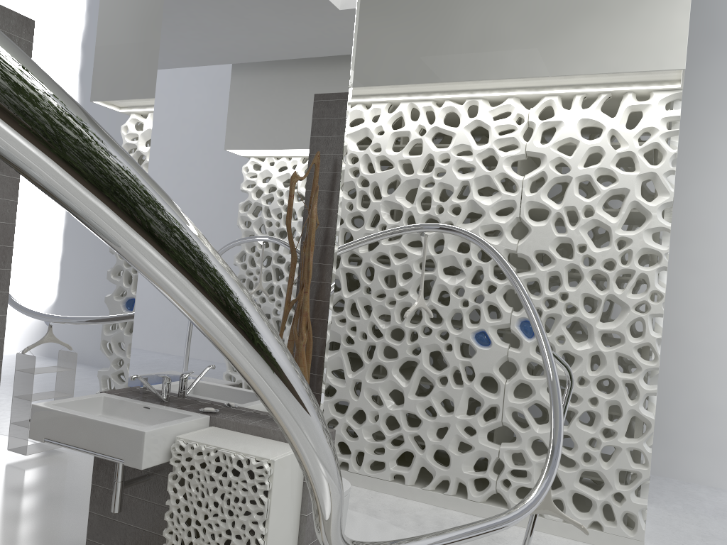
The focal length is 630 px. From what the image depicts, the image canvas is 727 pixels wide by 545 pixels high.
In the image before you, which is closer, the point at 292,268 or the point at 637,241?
the point at 292,268

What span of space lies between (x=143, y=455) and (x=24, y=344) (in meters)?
8.96

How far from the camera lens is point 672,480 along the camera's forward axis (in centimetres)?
608

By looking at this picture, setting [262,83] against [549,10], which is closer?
[262,83]

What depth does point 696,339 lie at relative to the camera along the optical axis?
20.0 ft

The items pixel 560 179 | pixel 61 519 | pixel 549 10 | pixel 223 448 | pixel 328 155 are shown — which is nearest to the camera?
pixel 223 448

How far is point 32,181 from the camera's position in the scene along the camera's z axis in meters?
0.41

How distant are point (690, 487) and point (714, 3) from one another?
467 centimetres

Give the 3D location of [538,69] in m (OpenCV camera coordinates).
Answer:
(1.17, -1.35, 4.21)

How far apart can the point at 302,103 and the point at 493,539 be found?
3129 millimetres

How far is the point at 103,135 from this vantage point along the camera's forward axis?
1.39ft

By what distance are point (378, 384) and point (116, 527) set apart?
2.43 metres

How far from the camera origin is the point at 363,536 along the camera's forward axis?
372 cm

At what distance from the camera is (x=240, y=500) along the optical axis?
7.80ft

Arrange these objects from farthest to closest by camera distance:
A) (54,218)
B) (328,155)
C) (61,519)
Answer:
(54,218), (61,519), (328,155)

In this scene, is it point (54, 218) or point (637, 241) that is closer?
point (637, 241)

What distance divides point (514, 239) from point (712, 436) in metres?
3.14

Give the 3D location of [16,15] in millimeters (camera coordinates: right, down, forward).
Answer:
(-1975, -1466, 3586)

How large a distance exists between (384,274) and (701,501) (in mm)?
3437

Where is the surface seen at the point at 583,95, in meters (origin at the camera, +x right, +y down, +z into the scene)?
(1.56, -1.26, 4.47)

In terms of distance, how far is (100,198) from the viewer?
43cm

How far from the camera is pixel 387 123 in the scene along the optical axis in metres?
5.10

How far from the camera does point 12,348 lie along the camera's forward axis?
10.2 meters
